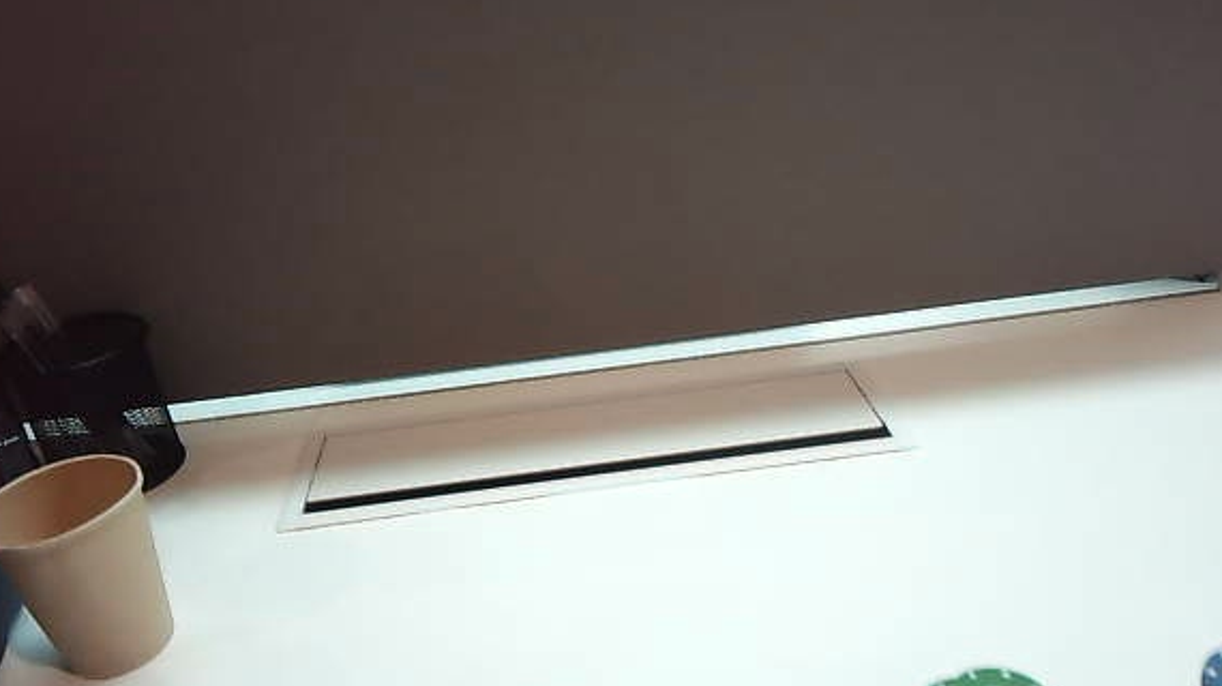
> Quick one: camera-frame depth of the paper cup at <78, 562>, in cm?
45.2
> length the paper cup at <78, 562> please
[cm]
11.1
